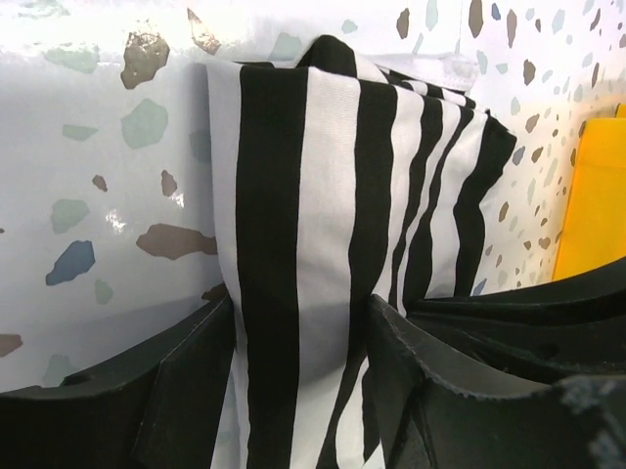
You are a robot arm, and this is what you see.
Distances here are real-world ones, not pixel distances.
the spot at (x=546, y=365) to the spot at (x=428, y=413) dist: 11.2 cm.
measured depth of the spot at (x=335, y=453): 18.9 cm.
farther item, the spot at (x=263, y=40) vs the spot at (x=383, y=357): The spot at (x=263, y=40).
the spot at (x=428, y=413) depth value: 6.5 cm.
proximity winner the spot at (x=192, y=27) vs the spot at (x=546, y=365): The spot at (x=192, y=27).
